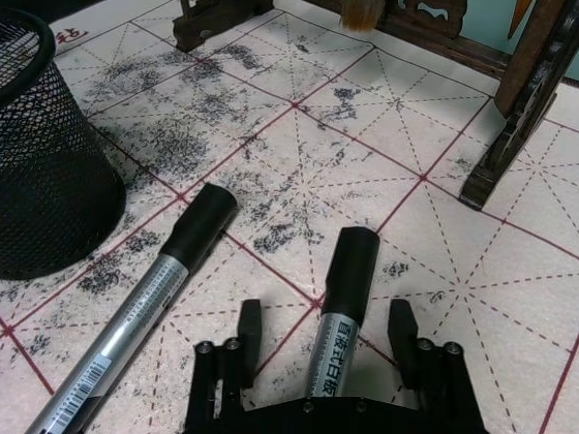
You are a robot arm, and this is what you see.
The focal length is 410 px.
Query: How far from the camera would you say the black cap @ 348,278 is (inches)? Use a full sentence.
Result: Relative to the camera, the black cap @ 348,278 sits at a depth of 7.1 inches.
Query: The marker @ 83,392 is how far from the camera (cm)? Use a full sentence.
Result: In this image, the depth of the marker @ 83,392 is roughly 15.2 centimetres.
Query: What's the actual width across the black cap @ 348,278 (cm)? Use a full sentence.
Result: The width of the black cap @ 348,278 is 2.0 centimetres.
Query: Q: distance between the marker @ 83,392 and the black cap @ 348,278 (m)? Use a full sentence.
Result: The vector from the marker @ 83,392 to the black cap @ 348,278 has a length of 0.113 metres.
